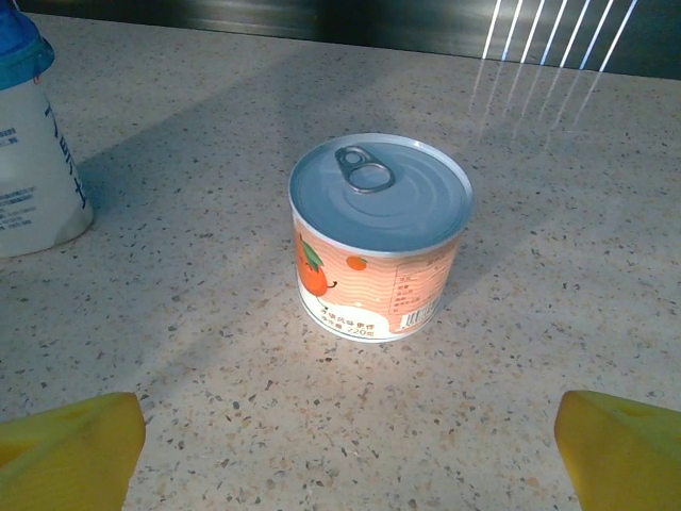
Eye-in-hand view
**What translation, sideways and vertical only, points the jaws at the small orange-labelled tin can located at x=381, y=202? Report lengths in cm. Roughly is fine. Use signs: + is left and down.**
[-1, -2]

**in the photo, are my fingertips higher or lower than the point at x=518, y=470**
higher

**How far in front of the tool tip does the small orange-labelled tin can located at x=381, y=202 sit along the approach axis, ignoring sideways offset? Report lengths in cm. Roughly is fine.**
9

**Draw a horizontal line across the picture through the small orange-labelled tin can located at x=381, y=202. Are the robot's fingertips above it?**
no

